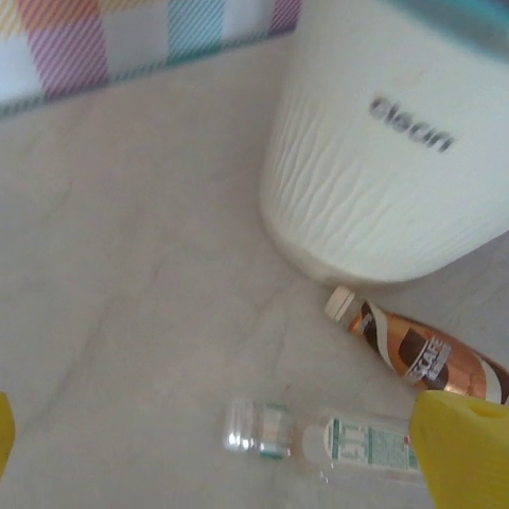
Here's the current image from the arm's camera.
> Dragging the brown-labelled bottle near (x=432, y=360) to the right in the image: away from the centre or toward the centre?
away from the centre
> To look directly at the brown-labelled bottle near (x=432, y=360), should a person facing the camera head-on turn right or left?
left
